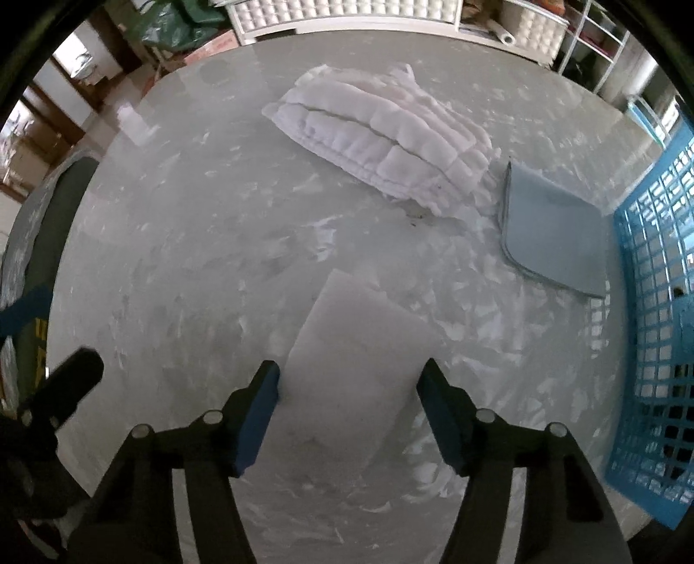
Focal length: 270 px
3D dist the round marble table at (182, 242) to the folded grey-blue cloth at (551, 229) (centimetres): 20.1
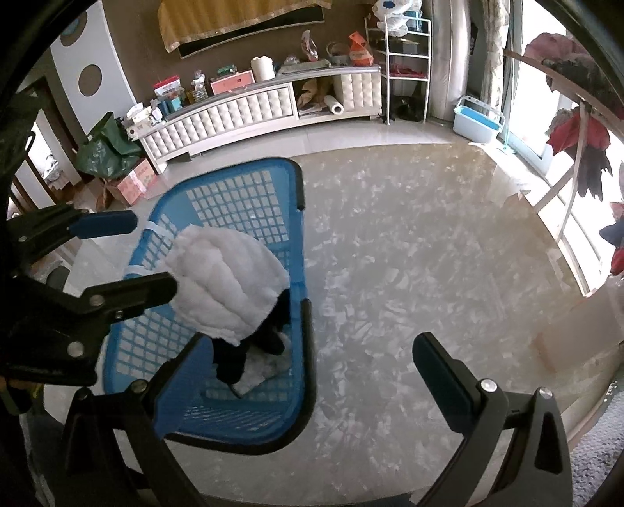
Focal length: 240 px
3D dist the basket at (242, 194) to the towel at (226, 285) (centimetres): 13.5
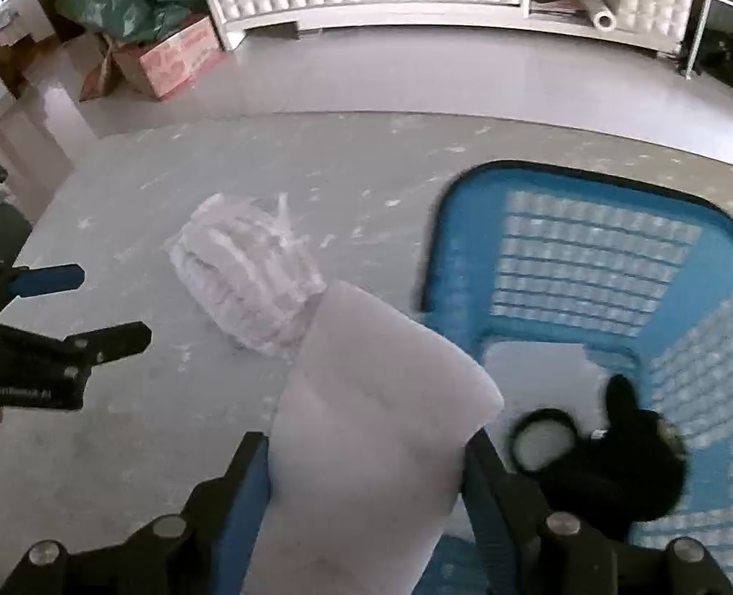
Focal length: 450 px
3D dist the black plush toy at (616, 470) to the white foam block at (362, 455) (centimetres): 13.5
